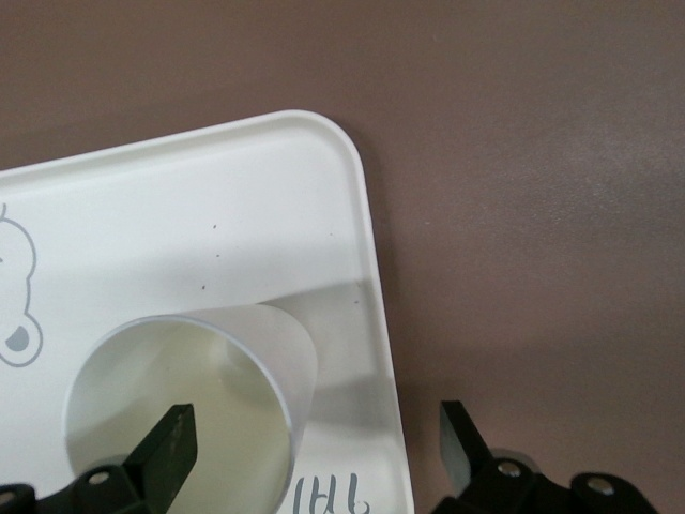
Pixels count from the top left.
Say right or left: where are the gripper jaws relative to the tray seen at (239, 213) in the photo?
right

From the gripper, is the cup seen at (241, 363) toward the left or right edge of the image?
left

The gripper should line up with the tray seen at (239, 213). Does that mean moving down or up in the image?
up

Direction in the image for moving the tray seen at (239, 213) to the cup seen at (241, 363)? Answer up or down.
down

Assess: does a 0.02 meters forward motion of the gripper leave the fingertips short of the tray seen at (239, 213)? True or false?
true

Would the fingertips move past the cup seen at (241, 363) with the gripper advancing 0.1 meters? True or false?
true

